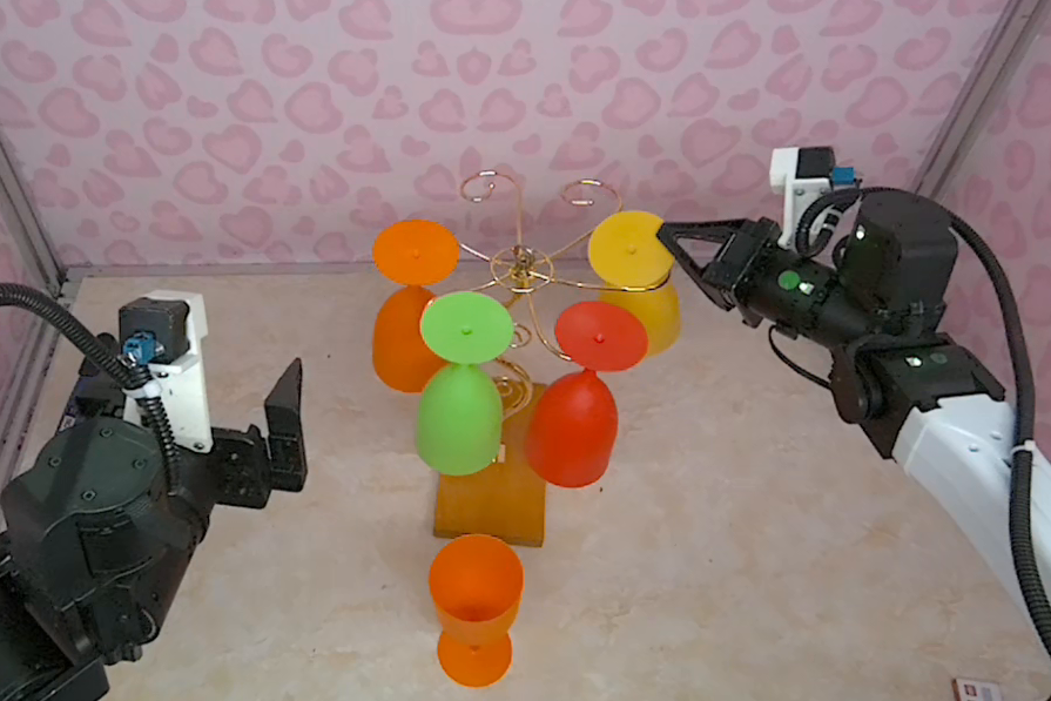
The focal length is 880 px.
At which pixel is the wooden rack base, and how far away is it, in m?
(502, 498), 0.983 m
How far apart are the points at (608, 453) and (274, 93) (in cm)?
58.8
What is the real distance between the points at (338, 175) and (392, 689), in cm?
63.3
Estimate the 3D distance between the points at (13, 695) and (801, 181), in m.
0.645
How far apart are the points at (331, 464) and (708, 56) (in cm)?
64.8
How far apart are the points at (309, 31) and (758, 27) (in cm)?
51.0
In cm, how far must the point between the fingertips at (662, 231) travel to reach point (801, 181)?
11.8
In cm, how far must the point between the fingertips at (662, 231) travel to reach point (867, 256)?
19.2
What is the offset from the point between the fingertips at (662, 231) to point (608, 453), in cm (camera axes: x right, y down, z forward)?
-3.9, 19.9, 4.0
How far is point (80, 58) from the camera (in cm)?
101.5
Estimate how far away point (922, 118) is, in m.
1.085
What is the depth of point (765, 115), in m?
1.084
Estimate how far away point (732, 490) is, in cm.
100.7
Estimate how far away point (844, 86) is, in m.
1.055
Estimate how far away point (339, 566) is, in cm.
95.1
